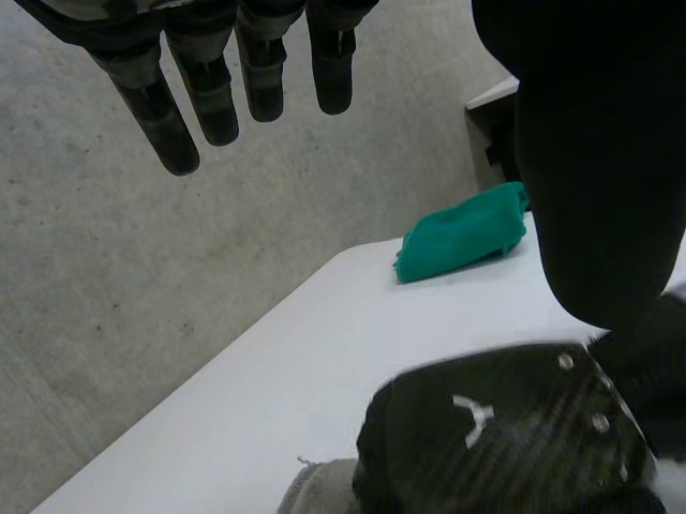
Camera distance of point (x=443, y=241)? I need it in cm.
63.8

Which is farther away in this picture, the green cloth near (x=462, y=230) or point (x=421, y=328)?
green cloth near (x=462, y=230)

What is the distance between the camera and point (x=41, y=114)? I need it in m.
0.590

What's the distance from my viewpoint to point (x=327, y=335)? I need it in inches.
24.7

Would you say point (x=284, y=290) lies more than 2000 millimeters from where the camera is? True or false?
False.

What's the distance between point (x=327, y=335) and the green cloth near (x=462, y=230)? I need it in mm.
252

